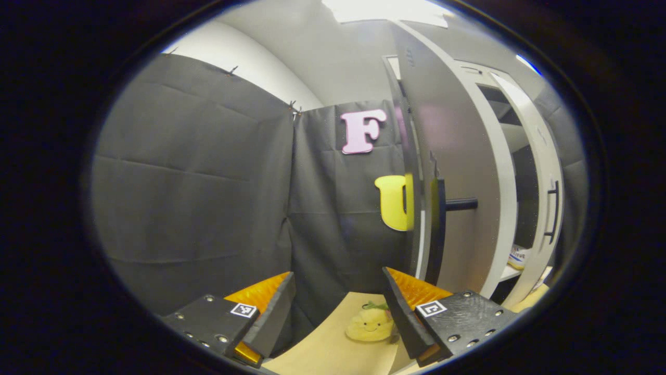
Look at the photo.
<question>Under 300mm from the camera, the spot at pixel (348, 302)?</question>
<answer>No</answer>
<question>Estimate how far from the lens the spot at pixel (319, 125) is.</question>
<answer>1113mm</answer>
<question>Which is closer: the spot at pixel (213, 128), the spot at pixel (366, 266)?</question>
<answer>The spot at pixel (213, 128)</answer>
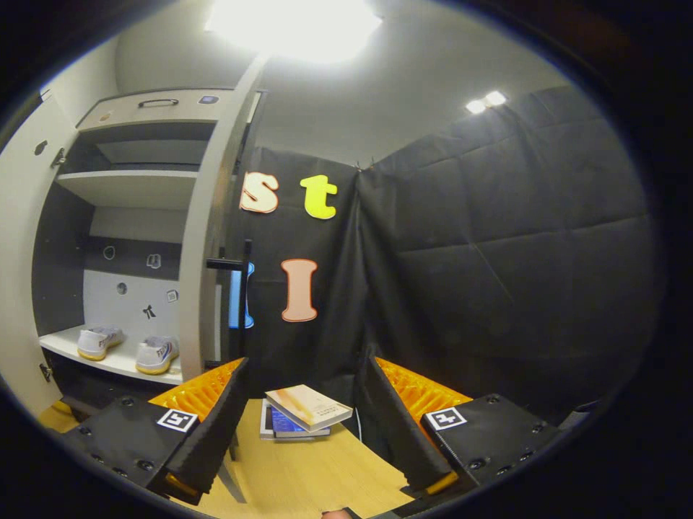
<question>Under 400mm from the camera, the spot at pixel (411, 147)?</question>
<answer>No</answer>
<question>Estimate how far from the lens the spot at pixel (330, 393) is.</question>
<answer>941mm</answer>
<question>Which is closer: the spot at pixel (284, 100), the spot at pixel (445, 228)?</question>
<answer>The spot at pixel (445, 228)</answer>
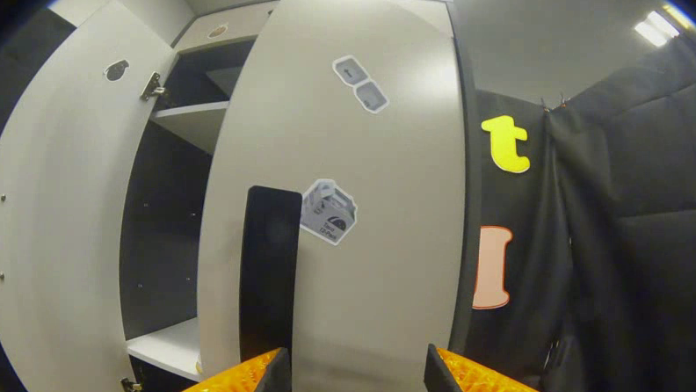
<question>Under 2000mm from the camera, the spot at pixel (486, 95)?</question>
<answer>Yes</answer>
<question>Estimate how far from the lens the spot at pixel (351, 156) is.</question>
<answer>279mm</answer>
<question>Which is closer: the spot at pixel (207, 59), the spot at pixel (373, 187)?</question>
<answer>The spot at pixel (373, 187)</answer>
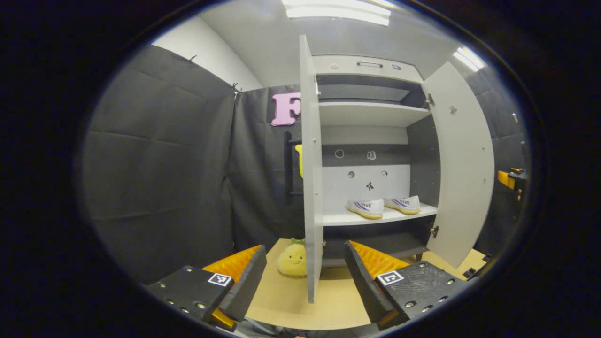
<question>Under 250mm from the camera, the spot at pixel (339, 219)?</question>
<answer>No</answer>
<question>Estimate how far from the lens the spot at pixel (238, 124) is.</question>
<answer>1130mm</answer>
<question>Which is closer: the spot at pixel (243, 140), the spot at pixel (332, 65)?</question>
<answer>The spot at pixel (332, 65)</answer>
